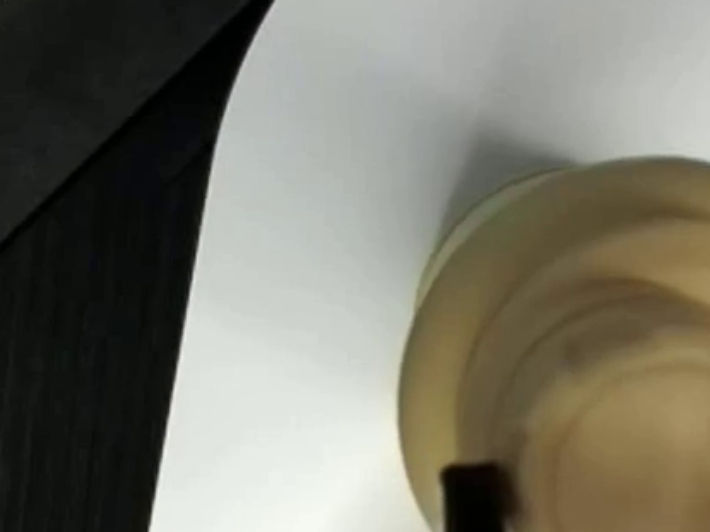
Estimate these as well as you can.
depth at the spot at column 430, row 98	41 centimetres
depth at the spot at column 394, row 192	42 centimetres
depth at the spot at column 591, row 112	41 centimetres
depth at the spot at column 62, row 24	42 centimetres
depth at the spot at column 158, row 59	42 centimetres
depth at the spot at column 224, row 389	42 centimetres
